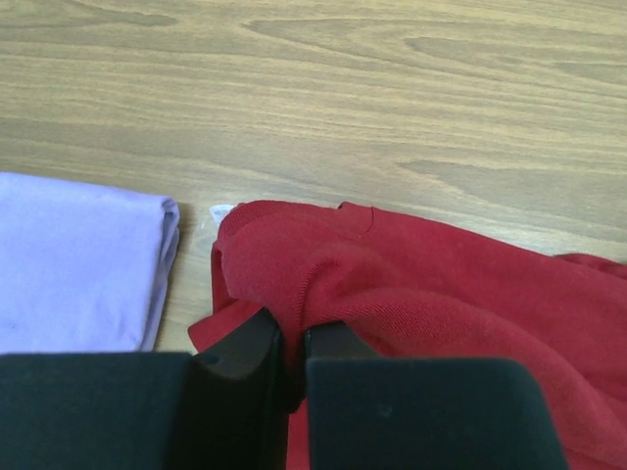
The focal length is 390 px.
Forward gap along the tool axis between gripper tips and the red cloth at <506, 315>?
48 millimeters

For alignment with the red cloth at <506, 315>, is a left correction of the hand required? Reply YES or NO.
NO

